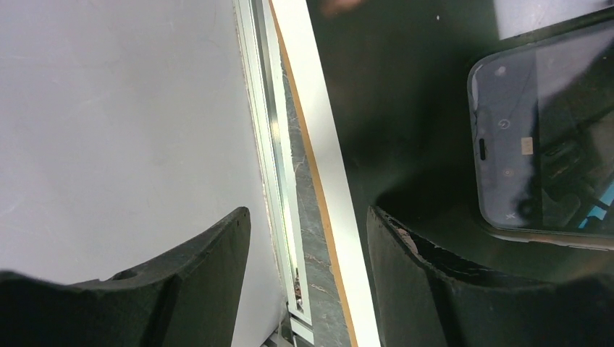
Could you figure out which of the surface at (564, 221) and the surface at (132, 236) is farther away?
the surface at (132, 236)
Distance of the surface at (343, 58) from the lens? A rough figure will do. Spell it out.
one hundred twenty-eight millimetres
From this vantage point, how far off is the surface at (597, 76)? A rough figure will do. Spell it out.
eighty-three millimetres
distance camera the surface at (205, 151)
A rough figure will do. Spell it out.
two hundred twenty-nine millimetres
If I'm looking through this camera, how far away is the surface at (155, 214)? A rough figure will do. Spell it out.
two hundred ten millimetres
Report the depth value at the surface at (34, 20). A rough figure will do. Spell it out.
one hundred forty-two millimetres
Measure how far the surface at (343, 58) and the surface at (132, 236) are from each other. A rough figure will do. Spell it out.
one hundred seventy-two millimetres
